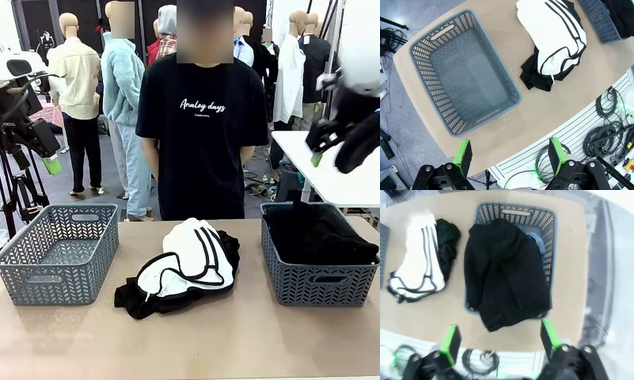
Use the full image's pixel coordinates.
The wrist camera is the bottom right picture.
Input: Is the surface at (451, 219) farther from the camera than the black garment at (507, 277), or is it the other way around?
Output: surface at (451, 219)
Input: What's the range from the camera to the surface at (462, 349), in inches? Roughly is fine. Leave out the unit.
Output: 25
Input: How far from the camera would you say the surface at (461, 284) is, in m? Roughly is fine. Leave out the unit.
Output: 0.48
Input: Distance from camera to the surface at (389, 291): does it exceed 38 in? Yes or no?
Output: no
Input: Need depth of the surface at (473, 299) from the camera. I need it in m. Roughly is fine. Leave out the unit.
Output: 0.35
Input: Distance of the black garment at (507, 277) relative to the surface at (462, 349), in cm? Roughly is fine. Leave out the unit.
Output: 51
